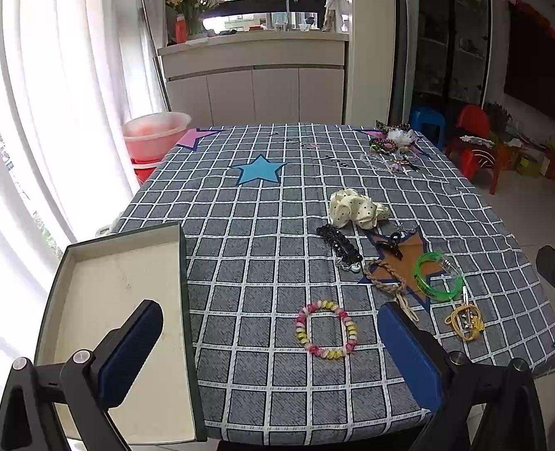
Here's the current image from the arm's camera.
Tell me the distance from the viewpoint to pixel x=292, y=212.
The camera is 421 mm from pixel x=292, y=212.
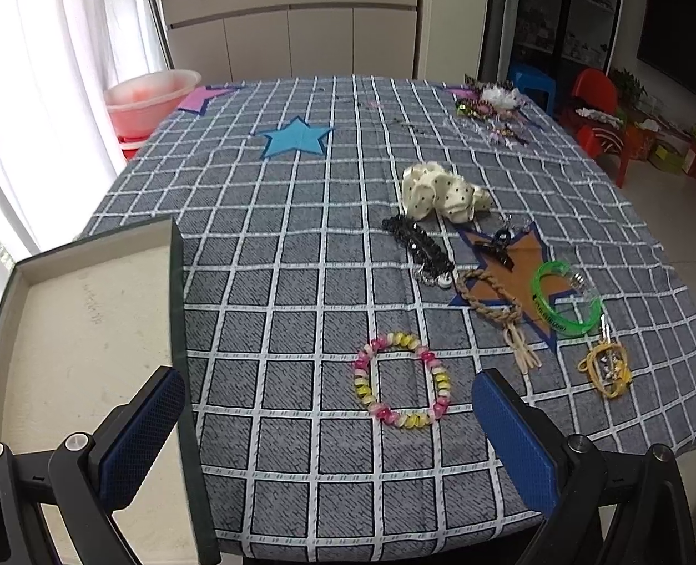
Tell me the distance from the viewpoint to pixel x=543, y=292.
The camera is 284 mm from pixel x=543, y=292.
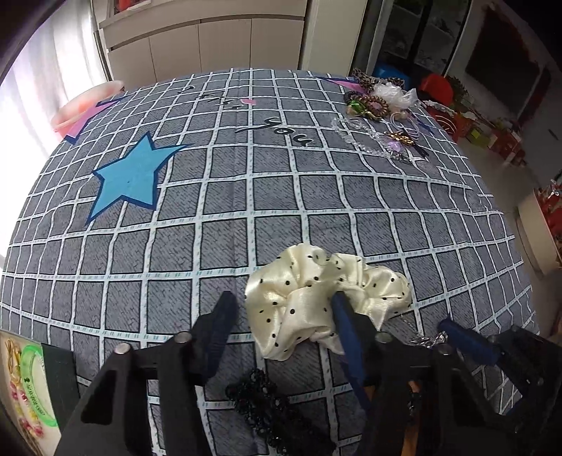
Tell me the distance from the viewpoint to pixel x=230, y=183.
The camera is 177 mm from pixel x=230, y=183.
